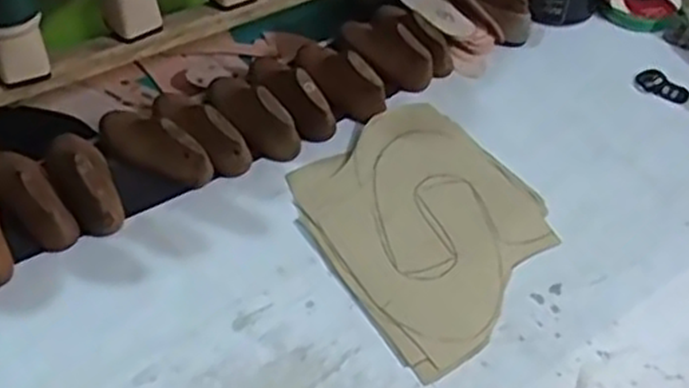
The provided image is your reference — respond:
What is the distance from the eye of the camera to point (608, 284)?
0.726 m

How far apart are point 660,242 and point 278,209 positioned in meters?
0.369

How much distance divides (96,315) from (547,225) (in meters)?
0.428

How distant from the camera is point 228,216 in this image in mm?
765

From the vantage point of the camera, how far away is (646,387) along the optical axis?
0.663 meters

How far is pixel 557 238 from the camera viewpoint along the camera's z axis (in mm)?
759

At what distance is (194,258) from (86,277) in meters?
0.098

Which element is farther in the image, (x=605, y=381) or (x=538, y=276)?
(x=538, y=276)

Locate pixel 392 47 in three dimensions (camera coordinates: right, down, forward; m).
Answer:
(0.054, -0.166, 0.897)

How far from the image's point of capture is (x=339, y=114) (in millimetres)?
853

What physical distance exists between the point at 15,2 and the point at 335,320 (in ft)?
1.289

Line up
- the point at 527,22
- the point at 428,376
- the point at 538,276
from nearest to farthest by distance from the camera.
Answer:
the point at 428,376, the point at 538,276, the point at 527,22

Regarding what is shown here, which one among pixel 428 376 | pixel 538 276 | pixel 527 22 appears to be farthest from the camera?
pixel 527 22

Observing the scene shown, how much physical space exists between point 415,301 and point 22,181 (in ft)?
1.221

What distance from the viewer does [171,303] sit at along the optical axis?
69.7cm

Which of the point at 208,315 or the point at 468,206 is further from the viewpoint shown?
the point at 468,206

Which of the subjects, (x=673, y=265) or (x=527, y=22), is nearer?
(x=673, y=265)

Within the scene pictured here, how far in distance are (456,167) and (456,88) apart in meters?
0.140

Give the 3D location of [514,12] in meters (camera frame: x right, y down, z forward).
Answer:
(0.200, -0.213, 0.936)

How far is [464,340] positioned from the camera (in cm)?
68.5

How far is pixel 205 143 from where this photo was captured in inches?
30.63

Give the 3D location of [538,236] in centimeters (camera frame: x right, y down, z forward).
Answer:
(18.5, 4.0, 75.8)

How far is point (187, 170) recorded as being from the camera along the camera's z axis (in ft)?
2.525
